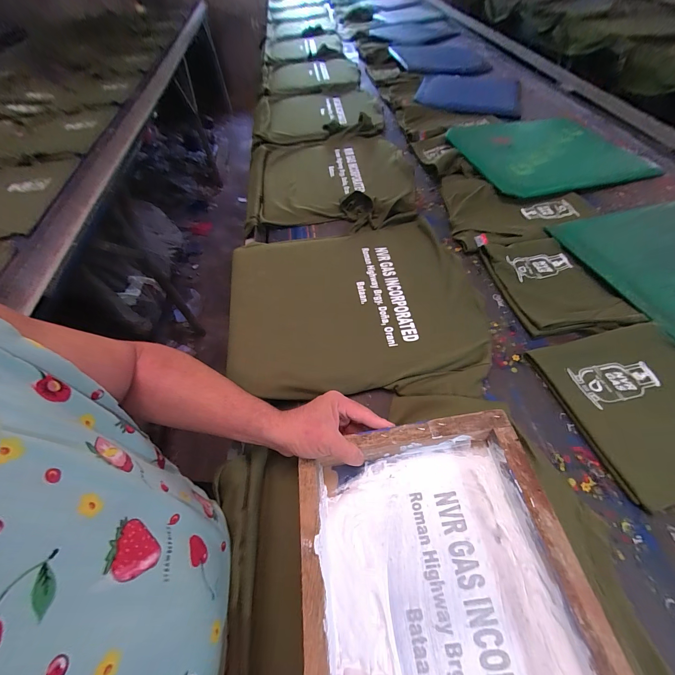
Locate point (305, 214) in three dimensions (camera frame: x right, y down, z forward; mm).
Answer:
(-85, -333, 813)

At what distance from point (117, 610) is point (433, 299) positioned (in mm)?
603

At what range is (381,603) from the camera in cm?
32.9

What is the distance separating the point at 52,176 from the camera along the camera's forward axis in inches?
40.61

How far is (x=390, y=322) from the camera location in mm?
578

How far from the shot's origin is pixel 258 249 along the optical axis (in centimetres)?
70.5

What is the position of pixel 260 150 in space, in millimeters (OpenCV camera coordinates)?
(-268, -648, 1045)

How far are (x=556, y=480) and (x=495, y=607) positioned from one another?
19.0 centimetres

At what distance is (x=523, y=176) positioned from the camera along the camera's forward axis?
80.6 centimetres

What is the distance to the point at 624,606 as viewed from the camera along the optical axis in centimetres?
33.7

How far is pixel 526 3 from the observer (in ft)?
5.56

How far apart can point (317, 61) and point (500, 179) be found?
1198 mm

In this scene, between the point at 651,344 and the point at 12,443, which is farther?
the point at 651,344

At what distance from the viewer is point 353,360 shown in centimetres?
53.1

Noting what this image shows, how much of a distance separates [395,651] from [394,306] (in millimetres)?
485

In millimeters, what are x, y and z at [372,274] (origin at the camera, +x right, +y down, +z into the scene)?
(77, -136, 654)

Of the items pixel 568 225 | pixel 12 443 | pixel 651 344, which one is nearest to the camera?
pixel 12 443

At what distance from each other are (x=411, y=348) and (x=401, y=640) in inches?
15.05

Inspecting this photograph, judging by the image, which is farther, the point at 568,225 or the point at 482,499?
the point at 568,225

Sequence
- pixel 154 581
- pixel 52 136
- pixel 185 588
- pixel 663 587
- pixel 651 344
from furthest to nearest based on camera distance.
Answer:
pixel 52 136 → pixel 651 344 → pixel 663 587 → pixel 185 588 → pixel 154 581

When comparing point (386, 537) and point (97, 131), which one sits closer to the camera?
point (386, 537)

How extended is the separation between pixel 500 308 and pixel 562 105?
91.5 centimetres

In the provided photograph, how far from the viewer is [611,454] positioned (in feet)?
1.43
